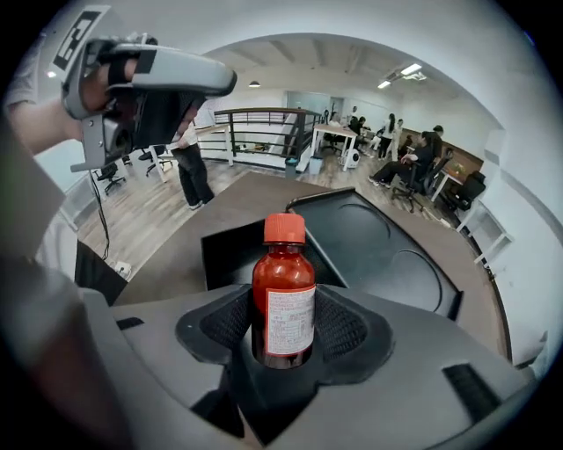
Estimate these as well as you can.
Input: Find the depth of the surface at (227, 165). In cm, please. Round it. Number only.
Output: 258
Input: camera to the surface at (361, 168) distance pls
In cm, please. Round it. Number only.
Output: 297
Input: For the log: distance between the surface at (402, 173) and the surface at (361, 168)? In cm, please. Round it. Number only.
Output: 124
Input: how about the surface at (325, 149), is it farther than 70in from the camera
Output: Yes
